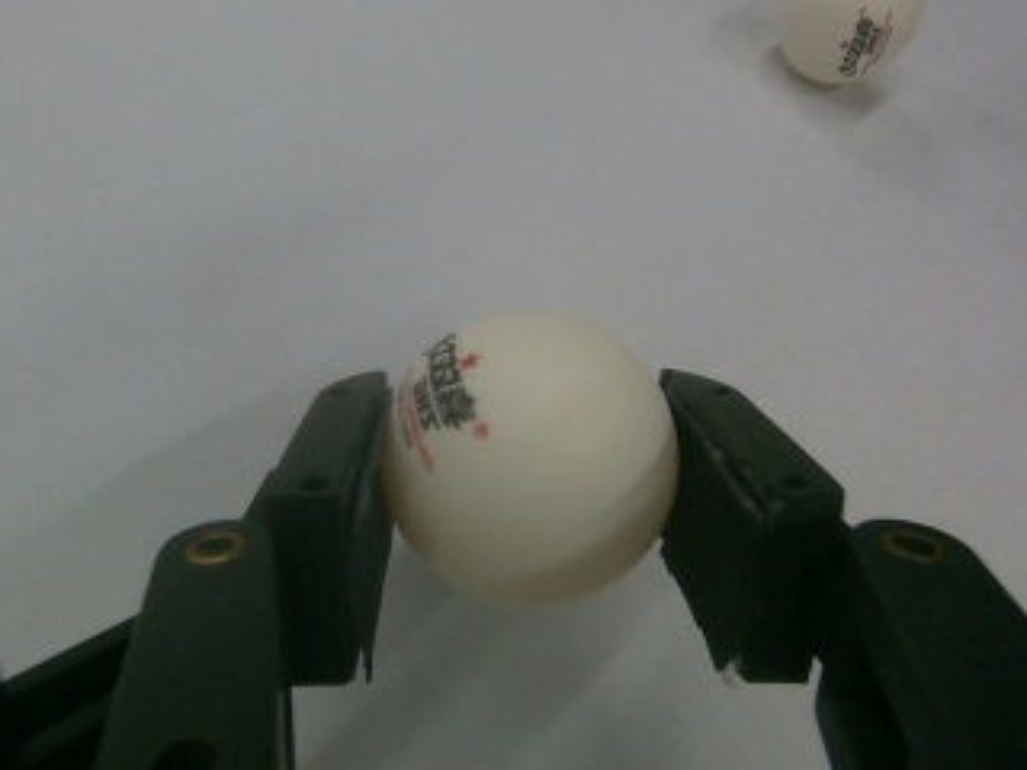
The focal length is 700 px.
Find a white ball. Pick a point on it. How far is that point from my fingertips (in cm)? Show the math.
Where the fingertips would meet: at (515, 431), depth ≈ 11.4 cm
White ball: at (527, 473), depth ≈ 7.5 cm
Ahead = object depth - fingertip depth = 7.5 - 11.4 = -3.9 cm
Right of the fingertips ≈ -0.2 cm
Down from the fingertips ≈ 0.2 cm
Total distance = √(ahead² + right² + down²) = √((-3.9)² + (-0.2)² + 0.2²) = 3.9 cm
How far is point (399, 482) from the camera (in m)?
0.09
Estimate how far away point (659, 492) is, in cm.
8.3
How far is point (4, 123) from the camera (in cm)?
17.2
